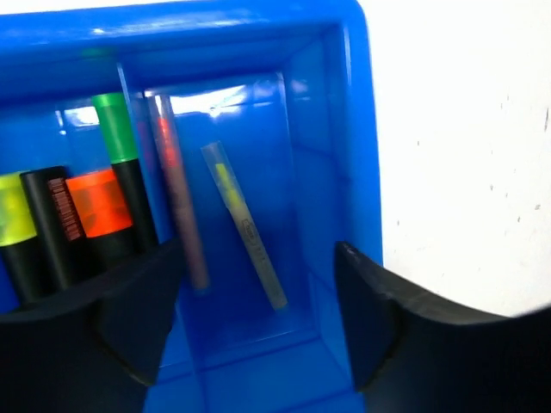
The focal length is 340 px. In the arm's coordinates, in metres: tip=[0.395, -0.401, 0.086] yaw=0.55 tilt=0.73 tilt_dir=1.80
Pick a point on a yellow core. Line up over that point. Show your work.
Yellow core: pixel (245, 227)
Going straight down, the gripper lands at: (233, 217)
Gap right in the image ≈ 0.007 m
Gap up in the image ≈ -0.007 m
Image right, in the arm's axes = (cos(yaw), sin(yaw)) = (cos(0.55), sin(0.55)) = (0.853, 0.523)
Image up, in the arm's axes = (-sin(yaw), cos(yaw)) = (-0.523, 0.853)
Move = gap right × image right + gap up × image up = 0.007 × (0.853, 0.523) + (-0.007) × (-0.523, 0.853) = (0.010, -0.002) m
Target = tip + move = (0.395, -0.401) + (0.010, -0.002) = (0.405, -0.403) m
Distance to move = √(0.010² + (-0.002)²) = 0.010 m
Lined up before moving (within 0.02 m)? 0.010 < 0.02, so yes
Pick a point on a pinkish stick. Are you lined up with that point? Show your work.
Pinkish stick: pixel (176, 197)
Going straight down, the gripper lands at: (233, 217)
Gap right in the image ≈ -0.033 m
Gap up in the image ≈ 0.015 m
Image right, in the arm's axes = (cos(yaw), sin(yaw)) = (cos(0.55), sin(0.55)) = (0.853, 0.523)
Image up, in the arm's axes = (-sin(yaw), cos(yaw)) = (-0.523, 0.853)
Move = gap right × image right + gap up × image up = -0.033 × (0.853, 0.523) + 0.015 × (-0.523, 0.853) = (-0.036, -0.004) m
Target = tip + move = (0.395, -0.401) + (-0.036, -0.004) = (0.359, -0.405) m
Distance to move = √((-0.036)² + (-0.004)²) = 0.036 m
Lined up (within 0.02 m)? 0.036 ≥ 0.02, so no
